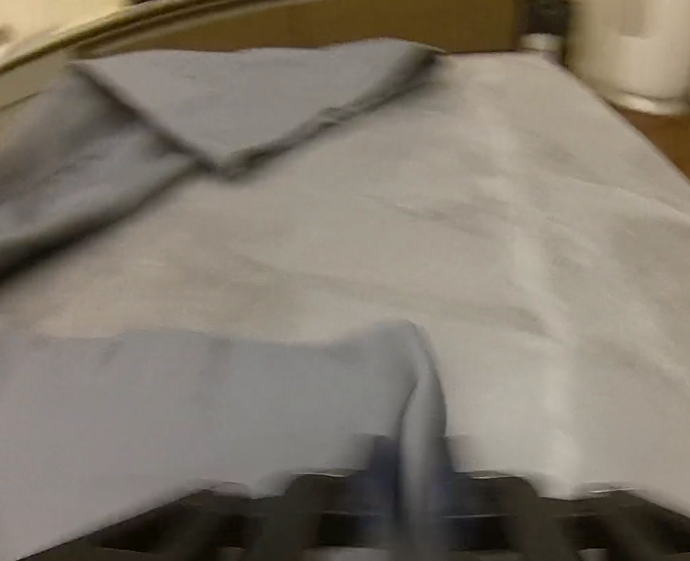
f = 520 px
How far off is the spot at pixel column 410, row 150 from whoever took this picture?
32.3 centimetres
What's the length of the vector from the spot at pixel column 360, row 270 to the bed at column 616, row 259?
12.5 centimetres
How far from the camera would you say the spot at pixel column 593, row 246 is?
23.8 centimetres
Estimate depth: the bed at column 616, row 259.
22.9 centimetres
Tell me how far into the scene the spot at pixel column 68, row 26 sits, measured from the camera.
121.9 centimetres
